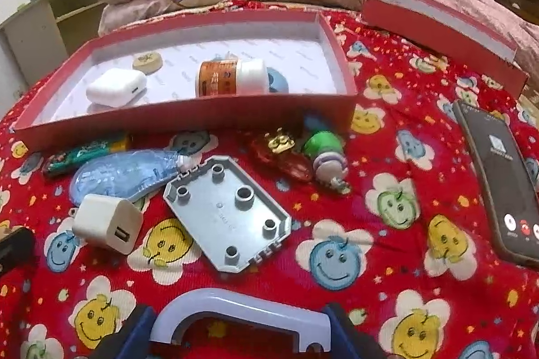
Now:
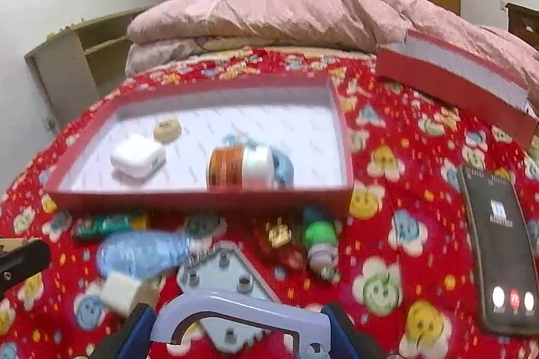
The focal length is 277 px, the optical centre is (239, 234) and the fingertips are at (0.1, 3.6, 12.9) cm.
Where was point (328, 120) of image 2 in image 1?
[318, 51]
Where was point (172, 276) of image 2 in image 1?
[158, 194]
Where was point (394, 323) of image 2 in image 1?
[414, 238]
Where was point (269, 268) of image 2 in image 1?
[271, 179]
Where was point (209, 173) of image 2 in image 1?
[199, 83]
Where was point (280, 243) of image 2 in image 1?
[282, 149]
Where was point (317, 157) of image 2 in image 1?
[311, 80]
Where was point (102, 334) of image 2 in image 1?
[77, 274]
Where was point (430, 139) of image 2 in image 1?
[423, 75]
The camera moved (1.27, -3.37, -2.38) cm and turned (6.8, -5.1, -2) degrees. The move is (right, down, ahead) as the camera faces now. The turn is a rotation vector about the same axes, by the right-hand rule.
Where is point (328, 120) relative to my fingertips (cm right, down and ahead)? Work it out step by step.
Same point in image 1: (318, 51)
Lens distortion: too large to triangulate
Depth: about 25.9 cm
Right of the camera: about 9.3 cm
Down from the camera: about -11.7 cm
From the fingertips = (right, down, depth) - fingertips = (9.3, -11.7, 25.9) - (0.1, 3.6, 12.9) = (9.2, -15.3, 13.0) cm
If I closed now, would that point be between the fingertips? no
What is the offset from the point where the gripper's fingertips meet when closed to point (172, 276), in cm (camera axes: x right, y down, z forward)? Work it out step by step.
Same point in image 1: (158, 194)
Lens distortion: small
Corrected for the turn = (158, 194) rotated by (-6.8, 5.1, 2) degrees = (186, 225)
Shift in y = 225 - 276 = -51 px
Pixels from centre = 225 - 234 = -9 px
Depth = (focal length * move down - pixels from centre * move ahead) / shift = (277 * (-3.37) - (-9) * (-2.38)) / (-51) = (-933.49 - 21.42) / (-51) = -954.91 / (-51) = 18.7 cm
Right of the camera = (x - centre x) * depth / focal length = (172 - 239) * 18.7 / 277 = -4.5 cm
Down from the camera = (y - centre y) * depth / focal length = (276 - 234) * 18.7 / 277 = 2.8 cm
From the fingertips = (right, down, depth) - fingertips = (-4.5, 2.8, 18.7) - (0.1, 3.6, 12.9) = (-4.6, -0.8, 5.8) cm
If I closed now, would that point be between the fingertips? no
